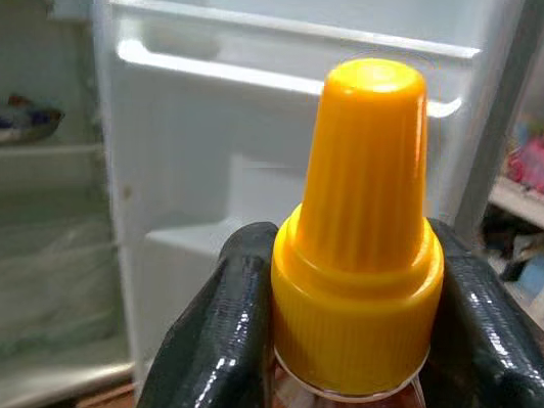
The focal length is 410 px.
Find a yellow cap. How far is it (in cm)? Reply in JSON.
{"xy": [359, 265], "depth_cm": 6.1}
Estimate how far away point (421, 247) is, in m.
0.07
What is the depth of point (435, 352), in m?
0.07
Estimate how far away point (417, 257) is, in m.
0.07
